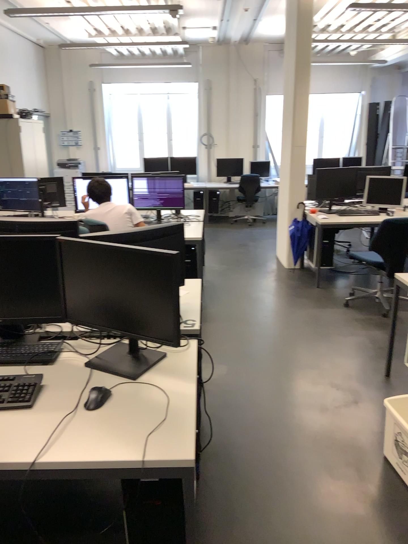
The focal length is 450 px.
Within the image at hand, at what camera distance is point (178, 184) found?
478 cm

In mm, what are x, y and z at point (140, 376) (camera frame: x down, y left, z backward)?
(417, 238, -1714)

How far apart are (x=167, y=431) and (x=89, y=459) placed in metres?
0.24

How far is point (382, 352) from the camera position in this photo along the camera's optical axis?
11.3 feet

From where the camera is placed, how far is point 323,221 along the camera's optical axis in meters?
4.88

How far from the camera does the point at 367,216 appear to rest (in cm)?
486

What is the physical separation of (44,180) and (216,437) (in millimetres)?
3380

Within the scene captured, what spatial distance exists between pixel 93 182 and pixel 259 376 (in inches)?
96.7

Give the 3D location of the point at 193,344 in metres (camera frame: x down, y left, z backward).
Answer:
(0.35, 0.04, -2.04)

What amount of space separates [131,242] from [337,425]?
1629 mm

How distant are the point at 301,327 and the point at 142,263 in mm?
2590

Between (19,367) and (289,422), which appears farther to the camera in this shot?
(289,422)

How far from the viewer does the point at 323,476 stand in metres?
2.19

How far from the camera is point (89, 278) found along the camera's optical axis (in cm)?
179

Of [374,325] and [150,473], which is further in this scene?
[374,325]

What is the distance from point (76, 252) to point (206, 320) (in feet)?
7.71

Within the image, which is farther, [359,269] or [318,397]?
[359,269]

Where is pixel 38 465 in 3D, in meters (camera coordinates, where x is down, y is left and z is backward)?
(0.56, 0.46, -1.27)

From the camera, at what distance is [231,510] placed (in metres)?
2.00

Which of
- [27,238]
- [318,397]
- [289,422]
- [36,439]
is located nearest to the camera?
[36,439]

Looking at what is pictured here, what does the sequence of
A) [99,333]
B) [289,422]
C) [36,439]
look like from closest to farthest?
[36,439]
[99,333]
[289,422]

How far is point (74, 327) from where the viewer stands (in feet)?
6.72

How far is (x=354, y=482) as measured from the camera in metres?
2.16
